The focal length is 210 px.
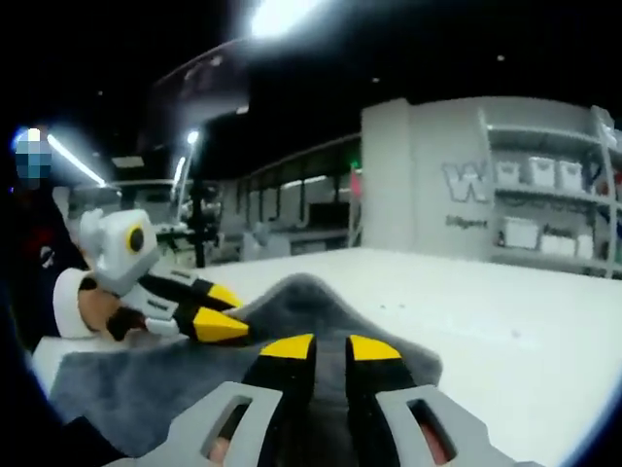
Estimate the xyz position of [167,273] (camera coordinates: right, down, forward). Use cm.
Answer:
(-17.7, 3.8, 18.1)

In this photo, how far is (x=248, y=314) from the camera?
0.611ft

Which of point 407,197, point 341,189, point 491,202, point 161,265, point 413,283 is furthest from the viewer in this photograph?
point 341,189

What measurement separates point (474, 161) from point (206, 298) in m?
2.733

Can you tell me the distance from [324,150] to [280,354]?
434.5 cm

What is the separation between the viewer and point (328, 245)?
2620 mm

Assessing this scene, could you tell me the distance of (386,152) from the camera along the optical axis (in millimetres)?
2538

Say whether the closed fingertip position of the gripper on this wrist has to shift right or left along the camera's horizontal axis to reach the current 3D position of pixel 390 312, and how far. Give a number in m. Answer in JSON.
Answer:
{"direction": "right", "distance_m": 0.096}

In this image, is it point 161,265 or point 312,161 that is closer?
point 161,265

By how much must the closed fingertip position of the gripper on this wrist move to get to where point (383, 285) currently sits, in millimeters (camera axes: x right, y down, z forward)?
(125, 48, 324)

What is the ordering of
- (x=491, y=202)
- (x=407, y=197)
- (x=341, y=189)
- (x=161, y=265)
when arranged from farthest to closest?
(x=341, y=189) → (x=407, y=197) → (x=491, y=202) → (x=161, y=265)

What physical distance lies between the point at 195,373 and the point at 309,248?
2254 millimetres

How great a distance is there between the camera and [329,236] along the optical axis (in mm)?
2632

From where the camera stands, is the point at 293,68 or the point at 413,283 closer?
the point at 413,283

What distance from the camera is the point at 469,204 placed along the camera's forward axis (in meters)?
1.953

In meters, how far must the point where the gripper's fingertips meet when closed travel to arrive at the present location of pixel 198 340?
0.140

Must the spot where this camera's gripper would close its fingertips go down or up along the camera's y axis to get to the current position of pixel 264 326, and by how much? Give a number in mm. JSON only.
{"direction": "down", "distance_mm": 31}

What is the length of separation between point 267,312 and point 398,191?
263.2 cm

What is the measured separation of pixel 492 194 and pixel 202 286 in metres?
2.655

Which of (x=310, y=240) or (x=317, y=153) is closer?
(x=310, y=240)

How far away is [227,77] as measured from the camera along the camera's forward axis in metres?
0.413

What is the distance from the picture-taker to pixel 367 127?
8.696 feet

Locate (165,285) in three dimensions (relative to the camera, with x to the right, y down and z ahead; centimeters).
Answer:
(-17.5, 5.0, 17.3)

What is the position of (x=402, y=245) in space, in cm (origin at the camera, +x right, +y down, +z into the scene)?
(103.8, 6.8, 257.5)

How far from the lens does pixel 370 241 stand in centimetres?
284.9

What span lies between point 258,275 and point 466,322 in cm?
48.1

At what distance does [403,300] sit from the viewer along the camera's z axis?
1.169 ft
